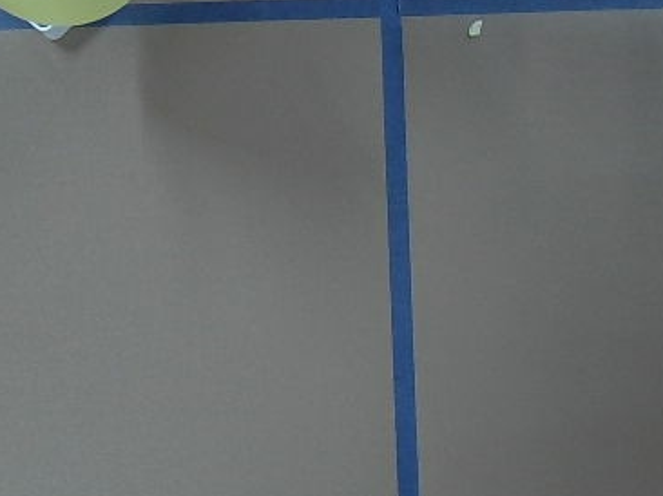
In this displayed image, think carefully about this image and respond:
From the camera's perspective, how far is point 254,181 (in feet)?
1.297

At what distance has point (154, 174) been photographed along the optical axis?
39.6 cm

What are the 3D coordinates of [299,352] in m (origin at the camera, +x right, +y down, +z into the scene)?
(-0.015, 0.049, 0.392)

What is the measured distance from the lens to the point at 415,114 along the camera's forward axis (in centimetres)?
39.7

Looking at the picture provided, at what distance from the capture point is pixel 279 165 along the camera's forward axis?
0.396 metres

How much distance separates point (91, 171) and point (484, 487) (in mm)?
236

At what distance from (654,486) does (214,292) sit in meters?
0.226

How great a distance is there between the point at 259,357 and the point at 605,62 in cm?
21.2

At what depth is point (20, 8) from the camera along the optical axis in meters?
0.311

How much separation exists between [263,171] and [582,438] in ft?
0.640

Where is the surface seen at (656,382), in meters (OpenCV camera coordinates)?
(0.153, 0.063, 0.391)

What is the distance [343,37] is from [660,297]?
7.56 inches

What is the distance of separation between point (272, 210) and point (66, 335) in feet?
0.369

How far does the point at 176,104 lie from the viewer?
397 mm

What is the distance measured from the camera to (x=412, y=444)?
1.280 ft

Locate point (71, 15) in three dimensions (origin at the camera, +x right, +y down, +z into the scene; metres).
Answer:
(-0.094, -0.084, 0.312)

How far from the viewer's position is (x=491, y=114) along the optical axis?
396 mm

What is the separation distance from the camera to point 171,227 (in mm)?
395
